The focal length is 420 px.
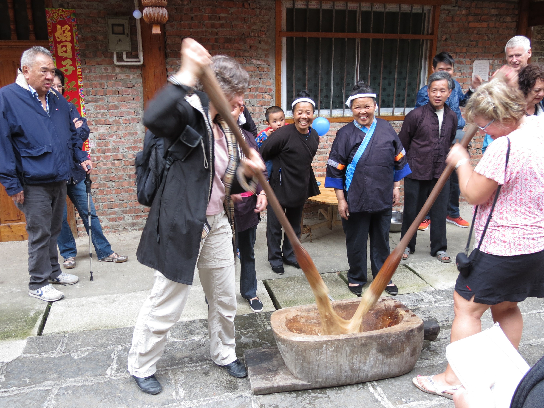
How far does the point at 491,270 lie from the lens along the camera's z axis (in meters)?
2.29

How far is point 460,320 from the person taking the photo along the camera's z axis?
8.06 feet

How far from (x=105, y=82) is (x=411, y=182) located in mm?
3827

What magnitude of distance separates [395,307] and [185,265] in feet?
4.97

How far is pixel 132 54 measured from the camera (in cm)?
509

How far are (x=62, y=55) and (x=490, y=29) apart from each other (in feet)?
19.8

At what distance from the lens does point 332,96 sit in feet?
20.1

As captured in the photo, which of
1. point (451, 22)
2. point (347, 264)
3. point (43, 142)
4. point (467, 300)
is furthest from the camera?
point (451, 22)

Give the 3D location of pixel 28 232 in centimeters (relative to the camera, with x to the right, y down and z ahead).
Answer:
(-218, 26, 373)

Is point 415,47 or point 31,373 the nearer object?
point 31,373

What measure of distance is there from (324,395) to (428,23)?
223 inches

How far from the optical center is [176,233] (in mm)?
2303

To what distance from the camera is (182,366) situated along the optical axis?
9.45 feet

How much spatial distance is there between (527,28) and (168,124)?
6690mm

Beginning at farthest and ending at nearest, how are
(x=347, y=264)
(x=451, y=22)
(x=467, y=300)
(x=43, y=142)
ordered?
1. (x=451, y=22)
2. (x=347, y=264)
3. (x=43, y=142)
4. (x=467, y=300)

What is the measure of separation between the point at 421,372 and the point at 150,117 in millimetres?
2363

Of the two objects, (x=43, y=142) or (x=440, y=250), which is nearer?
(x=43, y=142)

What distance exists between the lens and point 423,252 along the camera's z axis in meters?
5.08

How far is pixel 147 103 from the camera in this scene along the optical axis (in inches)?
203

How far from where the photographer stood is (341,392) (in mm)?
2609

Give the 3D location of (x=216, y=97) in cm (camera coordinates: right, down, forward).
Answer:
(-26, -50, 197)

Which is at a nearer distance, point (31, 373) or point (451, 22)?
point (31, 373)

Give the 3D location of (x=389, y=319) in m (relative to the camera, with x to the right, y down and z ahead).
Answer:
(0.82, 0.81, 2.92)
